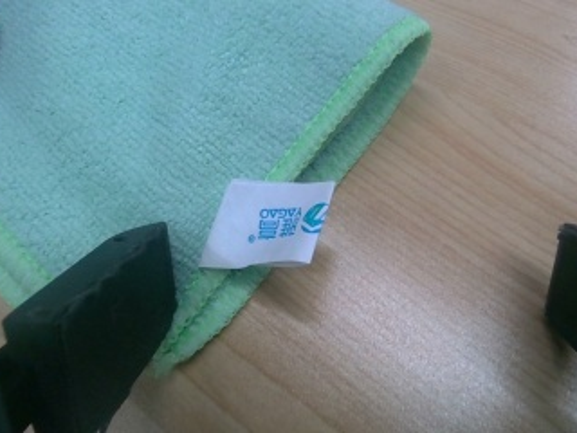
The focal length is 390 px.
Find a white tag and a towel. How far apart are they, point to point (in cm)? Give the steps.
White tag: pixel (271, 213), depth ≈ 8.1 cm
Towel: pixel (146, 100), depth ≈ 9.7 cm
Offset in the image plane ≈ 4.3 cm
Depth offset = 9.7 - 8.1 = 1.6 cm
Distance = √(offset in the image plane² + depth offset²) = √(4.3² + 1.6²) = 4.6 cm
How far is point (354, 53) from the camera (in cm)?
9.1
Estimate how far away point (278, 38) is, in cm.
10.4
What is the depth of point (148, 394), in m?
0.090
